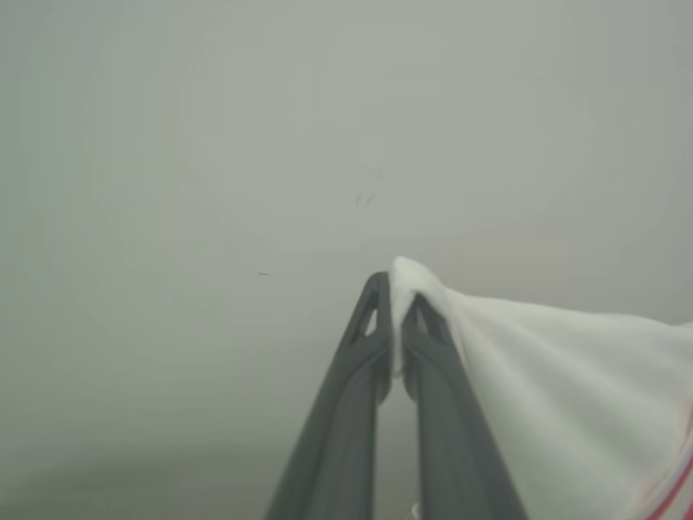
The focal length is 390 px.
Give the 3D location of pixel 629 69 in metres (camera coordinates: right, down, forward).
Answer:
(0.303, -0.207, 0.374)

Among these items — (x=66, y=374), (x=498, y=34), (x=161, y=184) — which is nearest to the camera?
(x=498, y=34)

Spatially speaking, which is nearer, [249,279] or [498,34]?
[498,34]

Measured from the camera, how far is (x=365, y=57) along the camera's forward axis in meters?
0.389

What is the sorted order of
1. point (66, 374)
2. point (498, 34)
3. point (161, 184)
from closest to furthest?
point (498, 34) < point (161, 184) < point (66, 374)

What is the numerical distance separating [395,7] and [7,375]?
622mm

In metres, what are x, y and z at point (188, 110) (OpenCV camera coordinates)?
(-0.158, -0.151, 0.418)

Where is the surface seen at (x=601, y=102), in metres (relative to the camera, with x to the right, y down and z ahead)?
(0.277, -0.174, 0.387)

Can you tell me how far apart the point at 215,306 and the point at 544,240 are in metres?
0.397

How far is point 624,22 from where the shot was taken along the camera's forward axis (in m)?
0.359

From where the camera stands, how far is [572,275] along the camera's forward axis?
17.89 inches

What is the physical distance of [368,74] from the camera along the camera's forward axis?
1.292 feet

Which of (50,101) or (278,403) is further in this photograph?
(278,403)

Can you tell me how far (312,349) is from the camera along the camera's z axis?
499 mm

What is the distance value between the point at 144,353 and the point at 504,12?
0.555 metres

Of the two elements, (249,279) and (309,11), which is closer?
(309,11)

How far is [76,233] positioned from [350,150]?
0.310m

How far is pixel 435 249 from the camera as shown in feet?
1.478

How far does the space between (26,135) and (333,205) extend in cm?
31.5

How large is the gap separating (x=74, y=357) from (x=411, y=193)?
44.8 cm

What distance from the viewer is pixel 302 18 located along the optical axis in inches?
15.06

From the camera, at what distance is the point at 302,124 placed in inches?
16.33

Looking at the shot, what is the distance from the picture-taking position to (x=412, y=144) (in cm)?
41.4
